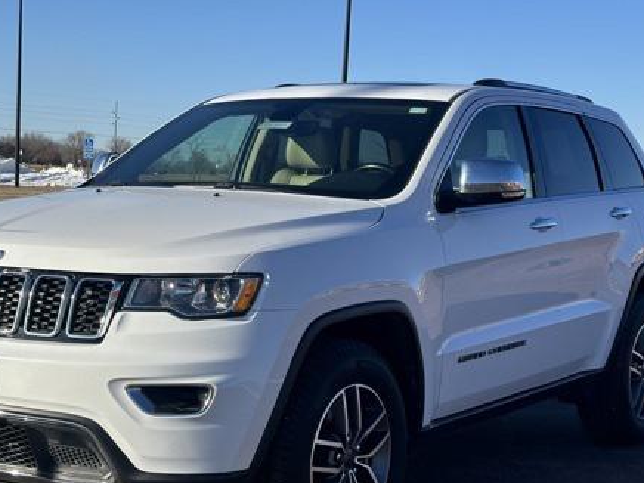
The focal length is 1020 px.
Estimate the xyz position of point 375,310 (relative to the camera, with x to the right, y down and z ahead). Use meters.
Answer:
(0.21, 0.27, 3.90)

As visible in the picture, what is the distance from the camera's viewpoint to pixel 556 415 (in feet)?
22.7

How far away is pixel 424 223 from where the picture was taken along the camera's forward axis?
4.28 m

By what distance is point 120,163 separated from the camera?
17.7 ft

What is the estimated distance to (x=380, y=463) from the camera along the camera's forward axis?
4096mm

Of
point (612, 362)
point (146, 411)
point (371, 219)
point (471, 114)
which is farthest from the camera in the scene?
point (612, 362)

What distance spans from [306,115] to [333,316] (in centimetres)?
169

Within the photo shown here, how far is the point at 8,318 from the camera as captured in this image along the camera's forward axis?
11.3ft

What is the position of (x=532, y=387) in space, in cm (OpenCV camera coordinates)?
(104, 73, 511)

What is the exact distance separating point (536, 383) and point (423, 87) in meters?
1.58

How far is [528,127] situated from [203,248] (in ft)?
8.30

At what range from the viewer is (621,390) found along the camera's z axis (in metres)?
5.89

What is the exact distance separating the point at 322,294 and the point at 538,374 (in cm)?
188

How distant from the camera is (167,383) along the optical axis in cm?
326

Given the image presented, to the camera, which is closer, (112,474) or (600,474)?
(112,474)

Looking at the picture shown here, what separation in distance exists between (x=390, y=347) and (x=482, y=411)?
0.76m

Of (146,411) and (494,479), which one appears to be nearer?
(146,411)

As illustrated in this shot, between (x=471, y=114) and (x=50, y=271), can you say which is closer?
(x=50, y=271)

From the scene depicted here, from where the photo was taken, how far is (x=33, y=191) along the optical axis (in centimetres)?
3737

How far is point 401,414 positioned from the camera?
4111mm

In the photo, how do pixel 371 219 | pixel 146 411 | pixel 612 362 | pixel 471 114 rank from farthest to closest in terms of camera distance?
pixel 612 362, pixel 471 114, pixel 371 219, pixel 146 411

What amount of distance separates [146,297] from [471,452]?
3010mm

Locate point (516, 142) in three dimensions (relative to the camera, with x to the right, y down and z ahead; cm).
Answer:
(99, -51, 528)
